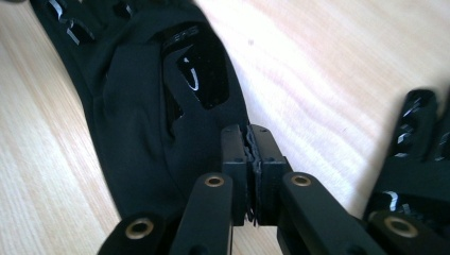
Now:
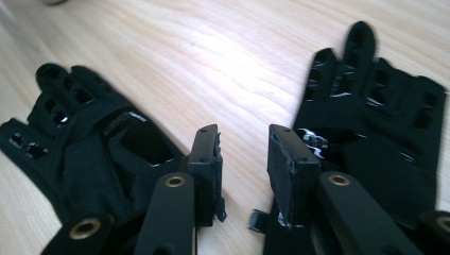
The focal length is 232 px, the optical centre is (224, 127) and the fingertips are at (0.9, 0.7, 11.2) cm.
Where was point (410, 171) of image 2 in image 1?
out of view
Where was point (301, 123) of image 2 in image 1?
[387, 183]
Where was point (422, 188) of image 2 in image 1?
out of view
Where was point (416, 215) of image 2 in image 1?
out of view
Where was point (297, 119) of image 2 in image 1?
[381, 176]
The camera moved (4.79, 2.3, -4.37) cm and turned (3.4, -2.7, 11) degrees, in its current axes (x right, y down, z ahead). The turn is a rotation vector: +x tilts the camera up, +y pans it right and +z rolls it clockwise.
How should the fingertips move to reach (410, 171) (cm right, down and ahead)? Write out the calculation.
In image 1: out of view, so can't triangulate
Estimated depth ~ 14.4 cm
Right of the camera ~ 11.7 cm
Down from the camera ~ 2.8 cm
Offset = (right, down, depth) - fingertips = (11.7, 2.8, 14.4) - (0.9, 0.7, 11.2) = (10.8, 2.1, 3.2) cm
Between the fingers? no
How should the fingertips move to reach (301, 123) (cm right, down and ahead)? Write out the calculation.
In image 1: (387, 183)
Lens distortion: small
With the camera's turn undone = (387, 183) rotated by (-3.4, 2.7, -11) degrees = (416, 165)
Disparity in x = 416 - 301 = 115 px
Pixels from centre = 416 - 224 = 192 px
Depth = (focal length * move right - pixels from centre * move ahead) / disparity = (232 * 4.79 - 192 * (-4.37)) / 115 = (1111.28 - (-839.04)) / 115 = 1950.32 / 115 = 17.0 cm
Right of the camera = (x - centre x) * depth / focal length = (301 - 224) * 17.0 / 232 = 5.6 cm
Down from the camera = (y - centre y) * depth / focal length = (123 - 127) * 17.0 / 232 = -0.3 cm
Offset = (right, down, depth) - fingertips = (5.6, -0.3, 17.0) - (0.9, 0.7, 11.2) = (4.7, -1.0, 5.8) cm
Between the fingers? no
